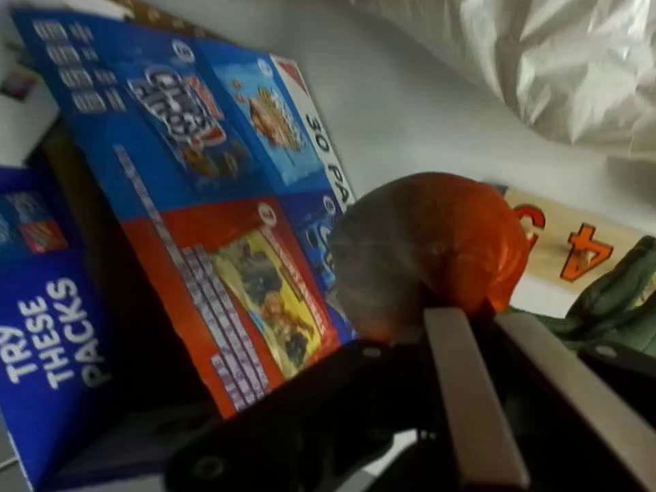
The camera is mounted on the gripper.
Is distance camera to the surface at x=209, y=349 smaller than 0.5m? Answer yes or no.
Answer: Yes.
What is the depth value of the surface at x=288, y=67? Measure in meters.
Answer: About 0.413m.
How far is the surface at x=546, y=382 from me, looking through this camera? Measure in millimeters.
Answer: About 102mm.
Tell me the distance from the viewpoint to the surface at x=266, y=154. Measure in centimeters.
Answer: About 34.2cm.
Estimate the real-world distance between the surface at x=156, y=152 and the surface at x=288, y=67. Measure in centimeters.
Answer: About 17.9cm.
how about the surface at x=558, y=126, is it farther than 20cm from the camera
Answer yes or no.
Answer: Yes.
